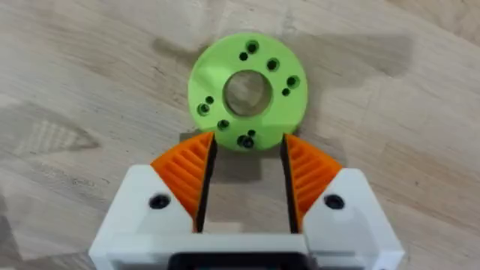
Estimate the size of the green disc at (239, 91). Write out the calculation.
True size: about 8.7 cm
Edges: (188, 91), (307, 91)
Size in the image = 307 - 188 = 119 px
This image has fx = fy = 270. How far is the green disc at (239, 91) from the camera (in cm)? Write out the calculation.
Distance = focal length * true size / size in the image = 270 * 8.7 / 119 = 19.7 cm
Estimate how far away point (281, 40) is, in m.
0.21
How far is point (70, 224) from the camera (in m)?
0.25
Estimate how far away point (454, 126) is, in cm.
22.4
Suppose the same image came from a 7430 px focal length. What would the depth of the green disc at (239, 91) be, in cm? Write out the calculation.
Distance = focal length * true size / size in the image = 7430 * 8.7 / 119 = 543.2 cm
